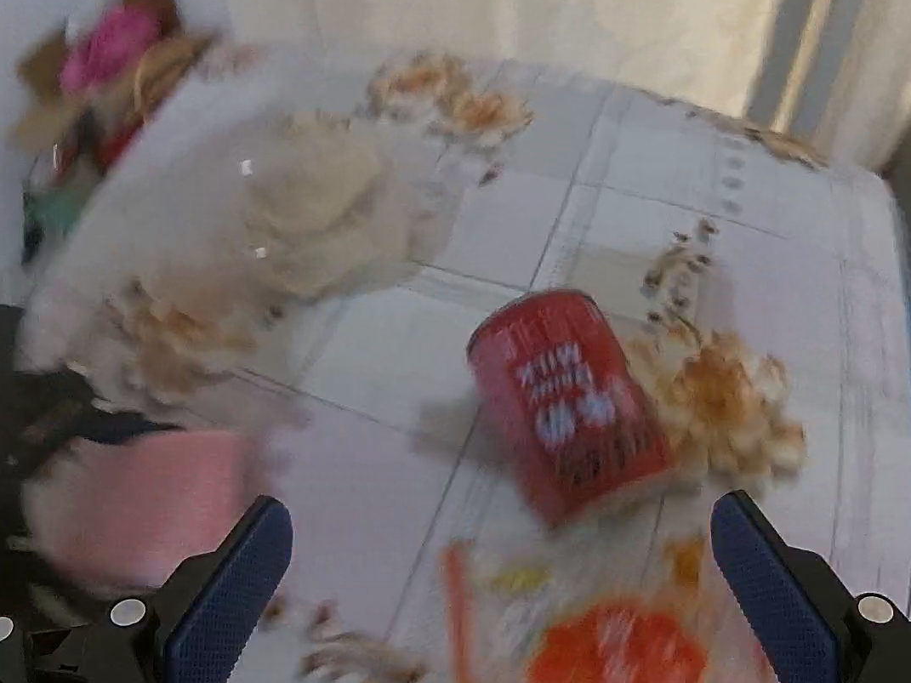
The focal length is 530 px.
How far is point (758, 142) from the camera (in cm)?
33.3
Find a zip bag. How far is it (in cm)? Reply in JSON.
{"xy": [610, 666], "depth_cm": 17.9}
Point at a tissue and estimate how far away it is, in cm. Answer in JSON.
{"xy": [318, 216], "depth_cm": 29.3}
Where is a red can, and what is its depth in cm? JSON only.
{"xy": [571, 407], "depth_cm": 16.8}
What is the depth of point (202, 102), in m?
0.373
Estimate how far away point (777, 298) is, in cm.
26.8
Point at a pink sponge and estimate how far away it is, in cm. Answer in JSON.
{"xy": [149, 497], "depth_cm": 19.3}
